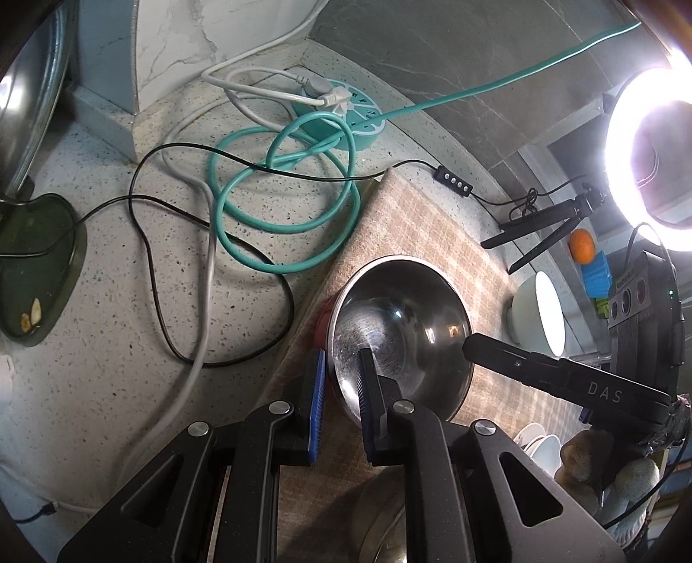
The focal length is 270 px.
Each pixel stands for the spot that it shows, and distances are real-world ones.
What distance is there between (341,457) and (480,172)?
42.3 centimetres

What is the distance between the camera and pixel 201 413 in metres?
0.163

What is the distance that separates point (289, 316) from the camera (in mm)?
212

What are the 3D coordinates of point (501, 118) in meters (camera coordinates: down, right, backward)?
(-0.242, 0.230, -0.274)

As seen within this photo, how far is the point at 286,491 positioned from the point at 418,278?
17.4 centimetres

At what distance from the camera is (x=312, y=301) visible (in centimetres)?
19.6

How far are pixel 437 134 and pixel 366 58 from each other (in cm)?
16.1

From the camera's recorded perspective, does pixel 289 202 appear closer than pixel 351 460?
No

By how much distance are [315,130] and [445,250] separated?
19.5 centimetres

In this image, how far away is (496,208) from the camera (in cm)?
39.1

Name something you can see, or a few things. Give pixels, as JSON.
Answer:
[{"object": "teal cable coil", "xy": [286, 204]}, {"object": "black wire", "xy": [155, 297]}]

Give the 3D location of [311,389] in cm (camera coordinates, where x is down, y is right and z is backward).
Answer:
(3.3, -1.0, -8.5)

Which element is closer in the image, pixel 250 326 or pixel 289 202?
pixel 250 326

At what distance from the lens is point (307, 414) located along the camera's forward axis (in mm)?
73

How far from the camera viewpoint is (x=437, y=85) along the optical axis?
28.2 cm

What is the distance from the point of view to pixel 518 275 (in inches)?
15.29

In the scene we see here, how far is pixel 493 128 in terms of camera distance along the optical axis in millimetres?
294

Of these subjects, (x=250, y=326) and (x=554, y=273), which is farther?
(x=554, y=273)
